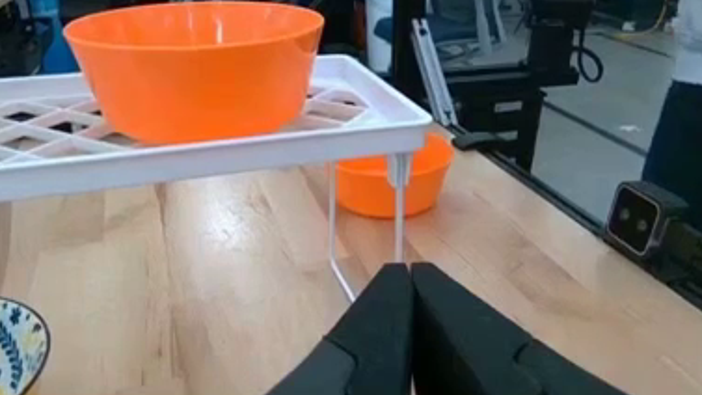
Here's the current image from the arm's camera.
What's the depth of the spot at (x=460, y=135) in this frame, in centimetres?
About 67.0 centimetres
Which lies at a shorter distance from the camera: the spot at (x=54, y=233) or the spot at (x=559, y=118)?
The spot at (x=54, y=233)
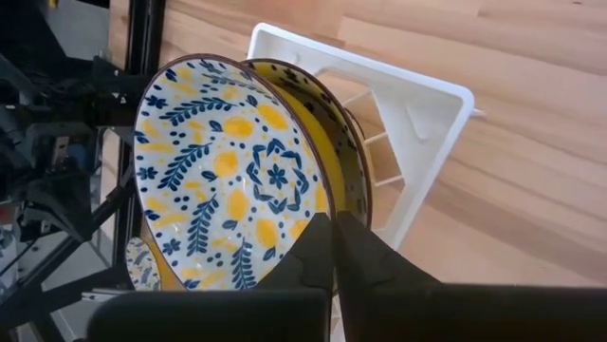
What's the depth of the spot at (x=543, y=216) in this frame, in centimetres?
About 24.6 centimetres
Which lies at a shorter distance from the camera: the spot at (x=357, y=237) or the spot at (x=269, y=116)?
The spot at (x=357, y=237)
